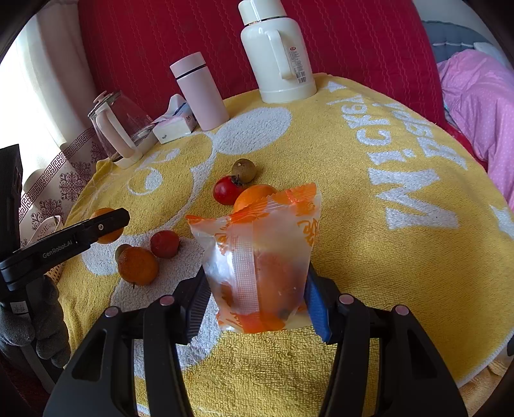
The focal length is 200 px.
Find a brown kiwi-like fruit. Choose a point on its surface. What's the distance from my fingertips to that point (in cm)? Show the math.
Where the fingertips would meet: pixel (256, 265), depth: about 12.9 cm
Brown kiwi-like fruit: pixel (243, 170), depth: about 19.7 cm
Ahead = object depth - fingertip depth = 19.7 - 12.9 = 6.8 cm
Right of the fingertips: about -1.2 cm
Down from the fingertips: about -7.8 cm
Total distance = sqrt(ahead^2 + right^2 + down^2) = sqrt(6.8^2 + (-1.2)^2 + (-7.8)^2) = 10.4 cm
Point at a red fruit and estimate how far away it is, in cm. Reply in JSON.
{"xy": [164, 243], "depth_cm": 16.5}
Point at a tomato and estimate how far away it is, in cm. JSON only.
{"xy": [226, 189], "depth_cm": 18.4}
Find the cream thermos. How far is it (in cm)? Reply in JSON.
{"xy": [276, 54], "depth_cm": 25.4}
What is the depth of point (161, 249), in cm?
16.4
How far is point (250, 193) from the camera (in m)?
0.150
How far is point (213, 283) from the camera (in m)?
0.097
